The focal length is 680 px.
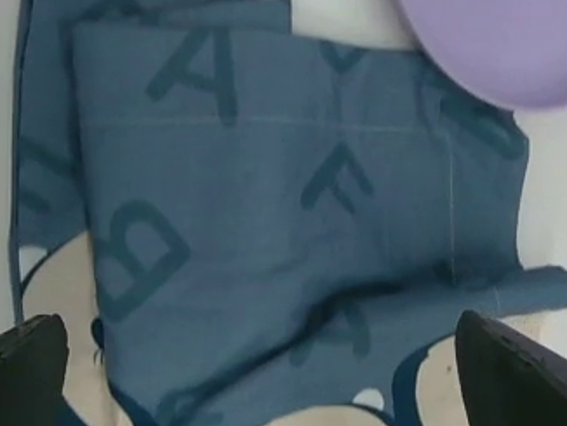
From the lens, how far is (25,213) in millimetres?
351

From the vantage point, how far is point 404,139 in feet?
1.42

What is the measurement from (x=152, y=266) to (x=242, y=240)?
5.4cm

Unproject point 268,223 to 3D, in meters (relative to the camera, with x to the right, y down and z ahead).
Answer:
(-0.009, 0.006, 0.398)

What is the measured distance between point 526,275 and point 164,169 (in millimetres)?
227

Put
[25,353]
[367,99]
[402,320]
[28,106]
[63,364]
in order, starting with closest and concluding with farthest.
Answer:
[25,353] < [63,364] < [28,106] < [402,320] < [367,99]

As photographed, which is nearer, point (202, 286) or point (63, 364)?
point (63, 364)

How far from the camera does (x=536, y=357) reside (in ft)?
0.37

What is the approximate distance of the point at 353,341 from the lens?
386mm

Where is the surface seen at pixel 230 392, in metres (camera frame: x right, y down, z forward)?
(-0.029, 0.099, 0.371)

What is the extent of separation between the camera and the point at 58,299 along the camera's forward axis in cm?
35.6

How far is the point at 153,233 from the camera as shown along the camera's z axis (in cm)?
37.4

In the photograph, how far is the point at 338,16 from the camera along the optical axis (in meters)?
0.42

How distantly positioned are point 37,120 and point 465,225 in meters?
0.27

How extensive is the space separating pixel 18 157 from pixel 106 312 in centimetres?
9.4

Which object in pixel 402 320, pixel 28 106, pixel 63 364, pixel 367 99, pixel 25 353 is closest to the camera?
pixel 25 353

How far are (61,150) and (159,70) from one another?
0.07 metres

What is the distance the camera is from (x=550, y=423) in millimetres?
100

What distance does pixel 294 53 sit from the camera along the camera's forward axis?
1.314 ft

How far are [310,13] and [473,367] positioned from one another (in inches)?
12.48

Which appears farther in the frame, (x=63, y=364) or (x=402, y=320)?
(x=402, y=320)

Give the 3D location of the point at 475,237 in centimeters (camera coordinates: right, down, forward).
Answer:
(12.5, 1.6, 44.8)
